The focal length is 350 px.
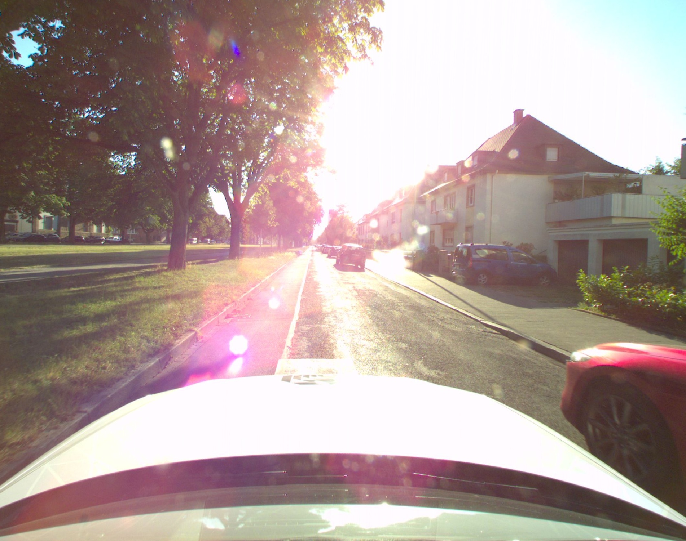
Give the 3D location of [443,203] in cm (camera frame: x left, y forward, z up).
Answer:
(-904, 3294, 618)

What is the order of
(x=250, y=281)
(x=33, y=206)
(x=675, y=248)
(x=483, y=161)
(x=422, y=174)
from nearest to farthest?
(x=675, y=248), (x=250, y=281), (x=483, y=161), (x=33, y=206), (x=422, y=174)

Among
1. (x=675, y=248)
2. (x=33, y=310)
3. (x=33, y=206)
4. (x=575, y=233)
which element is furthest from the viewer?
(x=33, y=206)

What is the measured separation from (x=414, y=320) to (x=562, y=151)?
2501 centimetres

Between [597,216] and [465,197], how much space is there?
8902 millimetres

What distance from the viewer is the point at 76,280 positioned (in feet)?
30.2

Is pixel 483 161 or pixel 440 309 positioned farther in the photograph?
pixel 483 161

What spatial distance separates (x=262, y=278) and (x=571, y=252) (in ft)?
47.5

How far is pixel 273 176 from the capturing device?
25943 mm

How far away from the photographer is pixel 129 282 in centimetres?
978

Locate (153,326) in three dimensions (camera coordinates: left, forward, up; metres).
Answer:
(3.08, 5.45, -0.90)

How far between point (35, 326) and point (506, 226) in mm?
26000

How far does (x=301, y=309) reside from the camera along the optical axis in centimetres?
867

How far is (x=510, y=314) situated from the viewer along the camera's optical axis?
972 centimetres

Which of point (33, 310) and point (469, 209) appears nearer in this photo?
point (33, 310)

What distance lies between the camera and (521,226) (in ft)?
82.9

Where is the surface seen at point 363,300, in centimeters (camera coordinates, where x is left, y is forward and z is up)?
(-53, 1029, -83)

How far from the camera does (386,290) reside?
42.4 feet

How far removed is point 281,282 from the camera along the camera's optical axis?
49.3 ft

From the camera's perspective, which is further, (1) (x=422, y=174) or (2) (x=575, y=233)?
(1) (x=422, y=174)

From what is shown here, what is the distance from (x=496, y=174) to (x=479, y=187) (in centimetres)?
144

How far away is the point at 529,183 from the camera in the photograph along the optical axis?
2511 cm

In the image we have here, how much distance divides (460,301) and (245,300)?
6.76 meters
